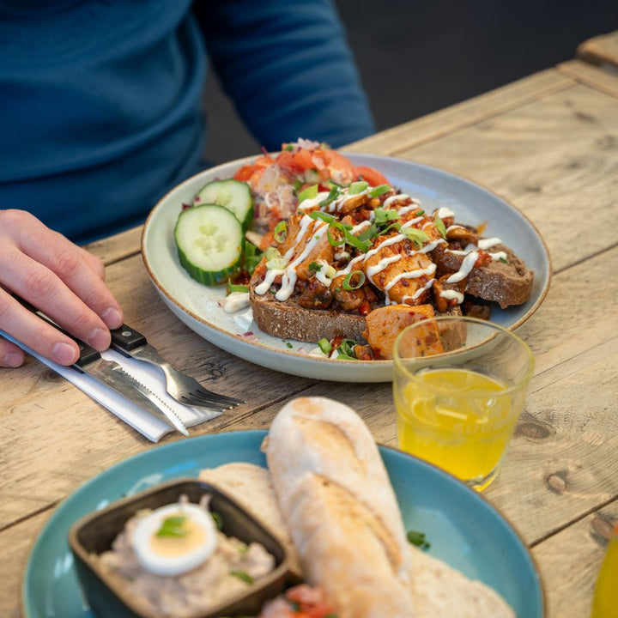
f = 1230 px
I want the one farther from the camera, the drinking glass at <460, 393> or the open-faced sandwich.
The open-faced sandwich.
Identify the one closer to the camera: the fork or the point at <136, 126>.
The fork.
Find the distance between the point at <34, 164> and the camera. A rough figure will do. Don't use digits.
Ninety-six centimetres.
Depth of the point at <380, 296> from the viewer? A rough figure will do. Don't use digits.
Seventy-nine centimetres.
